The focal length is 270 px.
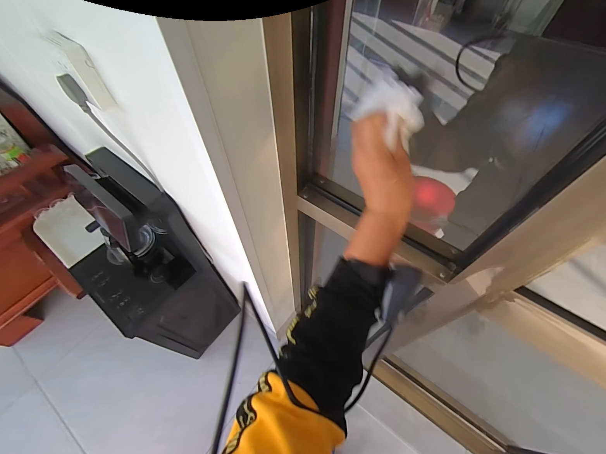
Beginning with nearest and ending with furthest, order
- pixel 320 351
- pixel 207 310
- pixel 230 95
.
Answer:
1. pixel 320 351
2. pixel 230 95
3. pixel 207 310

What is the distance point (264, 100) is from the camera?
37.3cm

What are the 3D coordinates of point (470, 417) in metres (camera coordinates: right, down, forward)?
(0.690, 0.782, 1.089)

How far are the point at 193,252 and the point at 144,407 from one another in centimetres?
121.0

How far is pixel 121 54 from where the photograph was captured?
1.308 feet

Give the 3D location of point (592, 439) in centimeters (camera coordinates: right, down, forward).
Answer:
(104.5, 76.7, 95.8)

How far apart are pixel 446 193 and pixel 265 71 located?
1399mm

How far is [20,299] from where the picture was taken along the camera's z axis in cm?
119.7

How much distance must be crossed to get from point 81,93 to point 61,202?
934 mm

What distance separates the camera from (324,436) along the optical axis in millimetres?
233

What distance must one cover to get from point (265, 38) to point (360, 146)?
172mm

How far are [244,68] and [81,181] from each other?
21.83 inches

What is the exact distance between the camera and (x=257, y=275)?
2.167 feet

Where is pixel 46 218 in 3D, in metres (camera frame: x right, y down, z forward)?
(-1.017, -0.033, 1.051)

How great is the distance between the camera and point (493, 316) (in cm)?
122.5

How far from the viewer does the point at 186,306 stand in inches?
37.38

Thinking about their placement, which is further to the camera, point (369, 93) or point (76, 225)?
point (76, 225)

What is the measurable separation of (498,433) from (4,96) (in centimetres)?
239.8

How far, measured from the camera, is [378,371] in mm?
1162

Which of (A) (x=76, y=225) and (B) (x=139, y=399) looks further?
(B) (x=139, y=399)

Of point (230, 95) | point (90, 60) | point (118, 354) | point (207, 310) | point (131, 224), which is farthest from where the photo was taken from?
point (118, 354)

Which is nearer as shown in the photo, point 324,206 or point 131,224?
point 324,206

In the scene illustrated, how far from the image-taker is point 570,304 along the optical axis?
1.36 meters
